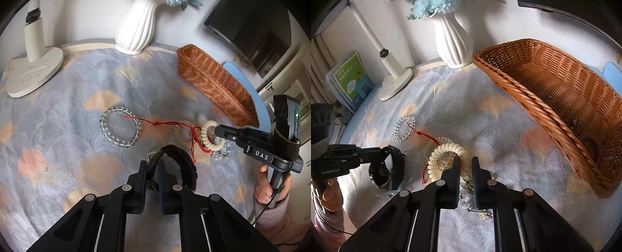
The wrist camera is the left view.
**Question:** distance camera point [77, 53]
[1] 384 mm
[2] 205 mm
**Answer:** [2]

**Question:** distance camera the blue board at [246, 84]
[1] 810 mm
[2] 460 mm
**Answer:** [2]

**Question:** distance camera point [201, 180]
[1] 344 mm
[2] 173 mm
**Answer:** [2]

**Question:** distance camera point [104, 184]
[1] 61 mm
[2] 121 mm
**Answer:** [2]

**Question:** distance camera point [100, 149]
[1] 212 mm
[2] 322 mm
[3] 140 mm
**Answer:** [3]

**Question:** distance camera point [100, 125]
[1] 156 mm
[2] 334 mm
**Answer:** [1]

